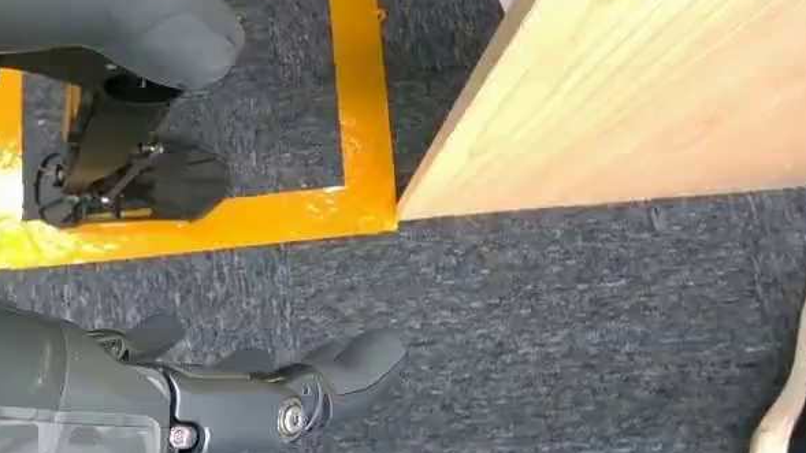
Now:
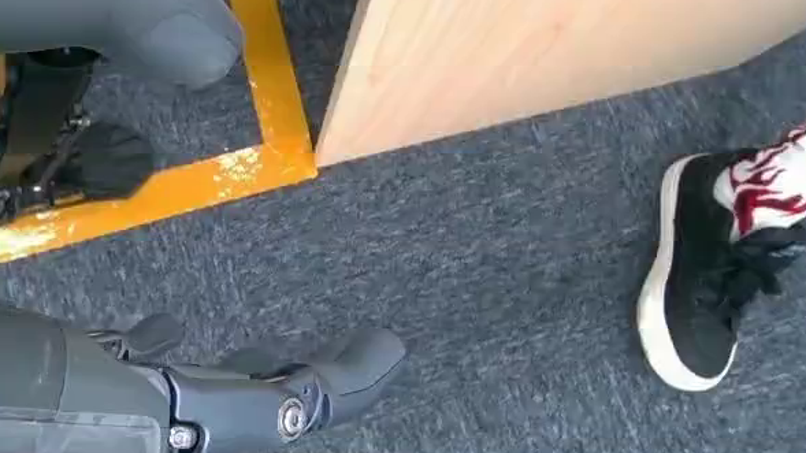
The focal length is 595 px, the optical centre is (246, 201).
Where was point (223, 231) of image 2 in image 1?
[287, 272]
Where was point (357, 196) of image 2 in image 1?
[437, 258]
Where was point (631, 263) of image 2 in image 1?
[750, 388]
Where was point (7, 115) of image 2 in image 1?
[80, 133]
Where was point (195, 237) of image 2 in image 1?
[256, 273]
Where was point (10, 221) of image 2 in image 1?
[75, 225]
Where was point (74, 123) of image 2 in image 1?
[147, 150]
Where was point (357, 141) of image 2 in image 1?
[449, 199]
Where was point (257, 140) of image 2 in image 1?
[338, 181]
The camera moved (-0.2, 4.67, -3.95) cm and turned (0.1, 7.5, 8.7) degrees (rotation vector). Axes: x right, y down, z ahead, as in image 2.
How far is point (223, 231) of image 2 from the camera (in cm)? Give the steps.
Same point in image 1: (287, 272)
Lens distortion: small
Corrected for the turn = (287, 272) rotated by (-0.1, -7.5, -8.7) degrees = (220, 272)
Disparity in y = 272 − 231 = 41 px
Pixels from centre = 272 − 201 = 71 px
Depth = (focal length × move down − pixels from centre × move ahead) ÷ disparity = (595 × 4.67 − 71 × (-3.95)) ÷ 41 = (2778.65 − (-280.45)) ÷ 41 = 3059.1 ÷ 41 = 74.6 cm
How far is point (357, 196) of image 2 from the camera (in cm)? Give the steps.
Same point in image 1: (437, 258)
Lens distortion: small
Corrected for the turn = (437, 258) rotated by (-0.1, -7.5, -8.7) degrees = (361, 234)
Disparity in y = 234 − 196 = 38 px
Pixels from centre = 234 − 201 = 33 px
Depth = (focal length × move down − pixels from centre × move ahead) ÷ disparity = (595 × 4.67 − 33 × (-3.95)) ÷ 38 = (2778.65 − (-130.35)) ÷ 38 = 2909 ÷ 38 = 76.6 cm
